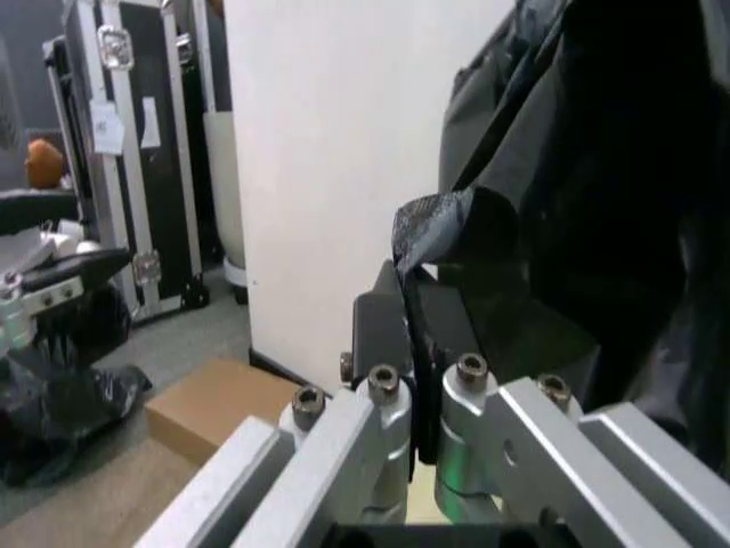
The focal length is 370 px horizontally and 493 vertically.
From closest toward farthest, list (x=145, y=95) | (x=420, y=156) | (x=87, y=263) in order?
(x=87, y=263)
(x=420, y=156)
(x=145, y=95)

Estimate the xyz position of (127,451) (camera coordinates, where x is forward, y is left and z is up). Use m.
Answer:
(0.737, 0.464, -0.262)

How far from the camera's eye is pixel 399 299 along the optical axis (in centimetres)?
11.5

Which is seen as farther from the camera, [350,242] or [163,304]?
[163,304]

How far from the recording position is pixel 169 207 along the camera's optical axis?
3.960ft

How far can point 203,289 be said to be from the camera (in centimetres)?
131.5

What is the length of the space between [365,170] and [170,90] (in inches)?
33.96

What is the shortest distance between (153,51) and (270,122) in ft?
2.04

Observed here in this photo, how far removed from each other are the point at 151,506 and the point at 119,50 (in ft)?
3.10

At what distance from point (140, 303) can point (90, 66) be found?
1.728ft

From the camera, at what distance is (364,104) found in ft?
1.98

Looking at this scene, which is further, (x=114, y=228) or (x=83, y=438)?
(x=114, y=228)

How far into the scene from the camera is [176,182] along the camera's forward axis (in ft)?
3.98

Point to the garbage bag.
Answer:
(593, 172)

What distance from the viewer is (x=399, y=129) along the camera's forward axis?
0.57 metres

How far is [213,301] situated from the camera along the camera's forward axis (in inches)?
53.59

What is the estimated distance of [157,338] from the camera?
3.716 ft

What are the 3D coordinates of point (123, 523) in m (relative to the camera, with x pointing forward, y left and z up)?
(0.604, 0.386, -0.303)
